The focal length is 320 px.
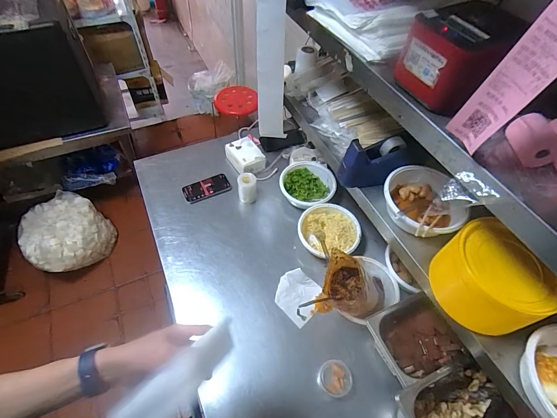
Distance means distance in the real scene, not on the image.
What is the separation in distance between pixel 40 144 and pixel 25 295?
2.527 ft

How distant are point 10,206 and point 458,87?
2.192 m

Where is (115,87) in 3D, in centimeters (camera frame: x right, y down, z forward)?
(-102.5, -75.9, 198.1)

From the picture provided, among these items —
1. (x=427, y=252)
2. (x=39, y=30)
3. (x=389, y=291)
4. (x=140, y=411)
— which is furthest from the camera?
(x=39, y=30)

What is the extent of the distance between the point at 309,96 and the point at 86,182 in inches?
59.34

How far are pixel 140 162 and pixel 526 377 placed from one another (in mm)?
1122

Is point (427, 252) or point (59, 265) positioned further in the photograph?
point (59, 265)

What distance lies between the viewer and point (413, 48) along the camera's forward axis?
474 mm

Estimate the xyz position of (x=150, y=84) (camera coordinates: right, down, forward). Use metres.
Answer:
(-1.007, -0.977, 2.480)

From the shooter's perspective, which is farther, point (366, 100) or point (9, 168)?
point (9, 168)

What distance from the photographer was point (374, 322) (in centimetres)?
70.8

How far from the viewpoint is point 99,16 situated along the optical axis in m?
1.973

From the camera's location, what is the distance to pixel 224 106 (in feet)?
6.550

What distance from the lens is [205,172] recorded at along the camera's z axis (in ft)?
3.493

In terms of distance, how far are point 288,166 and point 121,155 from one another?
122.7 centimetres

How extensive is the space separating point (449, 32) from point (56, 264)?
1.792 meters

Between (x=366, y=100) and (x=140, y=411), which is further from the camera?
(x=366, y=100)

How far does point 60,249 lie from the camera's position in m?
1.539

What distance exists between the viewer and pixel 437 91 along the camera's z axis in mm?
474

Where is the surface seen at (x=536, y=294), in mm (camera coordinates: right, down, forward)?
(396, 132, 485)

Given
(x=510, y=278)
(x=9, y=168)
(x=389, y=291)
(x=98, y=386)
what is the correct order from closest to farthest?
(x=98, y=386) → (x=510, y=278) → (x=389, y=291) → (x=9, y=168)

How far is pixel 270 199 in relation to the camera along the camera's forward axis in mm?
1015

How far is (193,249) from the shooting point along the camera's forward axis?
88.9cm
